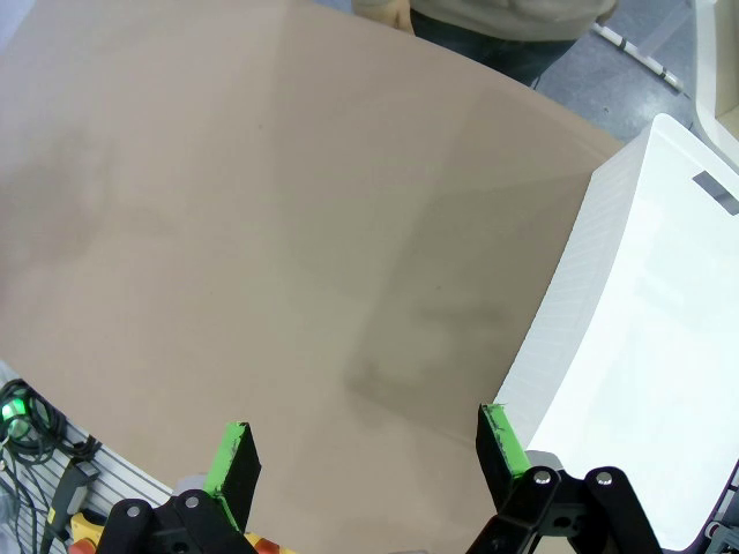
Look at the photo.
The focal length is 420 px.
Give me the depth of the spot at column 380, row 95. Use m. 0.409
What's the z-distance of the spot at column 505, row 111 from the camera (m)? 0.384
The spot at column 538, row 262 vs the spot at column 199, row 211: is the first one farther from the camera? No.
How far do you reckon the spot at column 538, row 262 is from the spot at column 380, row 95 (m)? 0.234
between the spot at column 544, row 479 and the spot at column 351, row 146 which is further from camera spot at column 351, row 146
